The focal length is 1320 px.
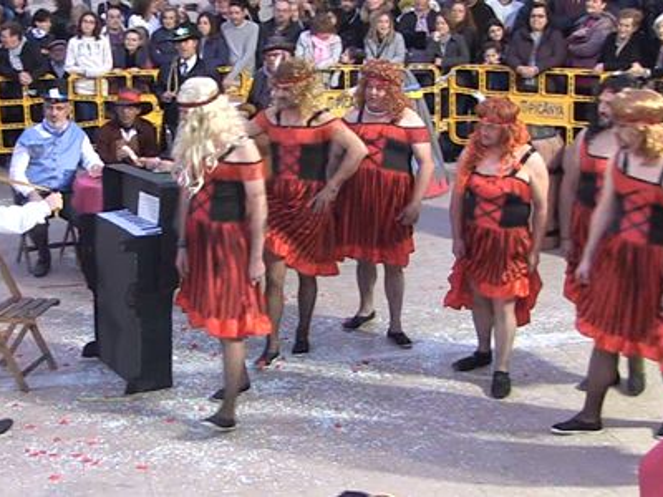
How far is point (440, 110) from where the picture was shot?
1394cm

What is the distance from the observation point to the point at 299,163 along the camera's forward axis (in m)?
7.51

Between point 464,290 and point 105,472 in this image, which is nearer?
point 105,472

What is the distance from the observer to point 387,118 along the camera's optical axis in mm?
7784

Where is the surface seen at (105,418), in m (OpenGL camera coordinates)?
(-1.18, -0.88, -6.84)

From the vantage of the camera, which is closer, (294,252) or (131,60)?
(294,252)

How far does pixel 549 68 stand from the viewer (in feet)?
42.7

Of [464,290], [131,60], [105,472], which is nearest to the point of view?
[105,472]

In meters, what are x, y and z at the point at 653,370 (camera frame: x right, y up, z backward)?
(1.82, -0.69, -7.47)

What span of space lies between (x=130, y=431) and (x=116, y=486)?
69 cm

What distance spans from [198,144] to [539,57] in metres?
7.28

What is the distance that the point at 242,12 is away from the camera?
44.8 ft

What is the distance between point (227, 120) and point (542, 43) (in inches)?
283

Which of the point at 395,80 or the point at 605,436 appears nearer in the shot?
the point at 605,436

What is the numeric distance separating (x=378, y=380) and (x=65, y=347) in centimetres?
204

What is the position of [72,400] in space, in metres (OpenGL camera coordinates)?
(-1.41, -0.82, -7.14)

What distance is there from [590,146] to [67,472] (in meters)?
3.12

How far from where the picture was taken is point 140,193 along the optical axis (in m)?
7.30

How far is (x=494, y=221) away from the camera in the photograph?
6.95m

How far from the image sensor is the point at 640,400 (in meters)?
7.01

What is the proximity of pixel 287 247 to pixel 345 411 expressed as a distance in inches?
45.4

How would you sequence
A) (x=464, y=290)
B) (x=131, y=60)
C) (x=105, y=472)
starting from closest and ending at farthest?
1. (x=105, y=472)
2. (x=464, y=290)
3. (x=131, y=60)

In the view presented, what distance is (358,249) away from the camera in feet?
26.1
